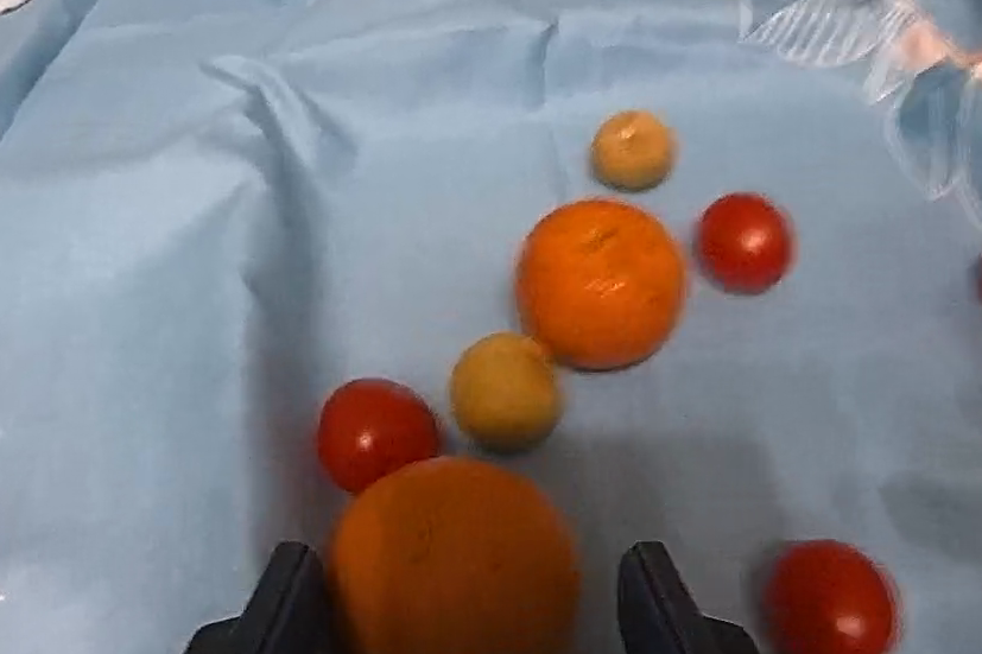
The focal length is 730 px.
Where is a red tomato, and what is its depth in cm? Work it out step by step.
Position in the image: (374, 427)
Edge pixels: (317, 453), (424, 404)
Size in the image = sqrt((424 - 317)^2 + (453 - 404)^2) = 118 px
Physical size: about 2.5 cm
Distance = focal length * physical size / size in the image = 730 * 2.5 / 118 = 15.5 cm
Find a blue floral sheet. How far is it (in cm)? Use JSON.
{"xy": [263, 63], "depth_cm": 22.6}
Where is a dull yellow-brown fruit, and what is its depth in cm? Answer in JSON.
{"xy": [632, 154], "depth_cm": 21.8}
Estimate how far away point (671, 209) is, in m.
0.225
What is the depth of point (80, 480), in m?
0.162
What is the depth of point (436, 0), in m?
0.265
